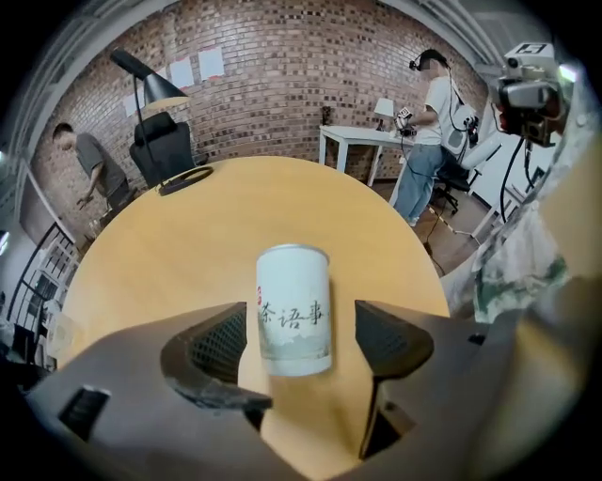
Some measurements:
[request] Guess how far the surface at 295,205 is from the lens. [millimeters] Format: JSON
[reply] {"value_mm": 267}
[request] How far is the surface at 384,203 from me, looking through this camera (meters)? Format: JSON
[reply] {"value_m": 0.269}
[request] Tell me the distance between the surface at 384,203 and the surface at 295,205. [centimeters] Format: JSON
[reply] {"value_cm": 18.4}
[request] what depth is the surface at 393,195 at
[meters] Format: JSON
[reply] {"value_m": 1.401}
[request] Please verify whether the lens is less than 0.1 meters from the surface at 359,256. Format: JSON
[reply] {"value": false}
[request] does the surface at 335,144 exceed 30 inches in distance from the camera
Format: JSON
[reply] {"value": true}
